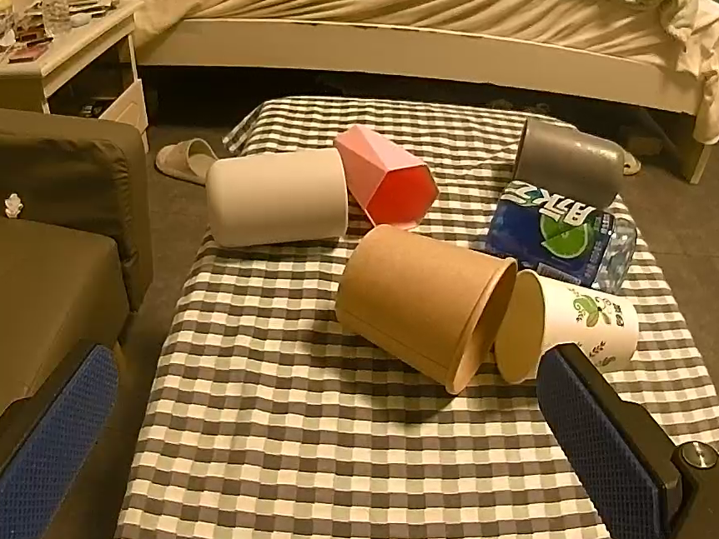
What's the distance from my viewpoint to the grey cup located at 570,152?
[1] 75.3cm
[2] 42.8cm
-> [2] 42.8cm
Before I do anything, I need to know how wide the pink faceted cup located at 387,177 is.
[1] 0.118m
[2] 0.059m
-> [2] 0.059m
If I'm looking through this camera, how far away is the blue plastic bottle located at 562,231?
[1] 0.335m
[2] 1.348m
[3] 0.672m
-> [1] 0.335m
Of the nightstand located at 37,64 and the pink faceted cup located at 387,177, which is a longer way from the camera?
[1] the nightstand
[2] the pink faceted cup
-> [1] the nightstand
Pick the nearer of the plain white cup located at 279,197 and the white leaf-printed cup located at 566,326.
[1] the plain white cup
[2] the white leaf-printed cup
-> [2] the white leaf-printed cup
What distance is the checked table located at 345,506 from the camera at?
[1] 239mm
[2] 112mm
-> [1] 239mm
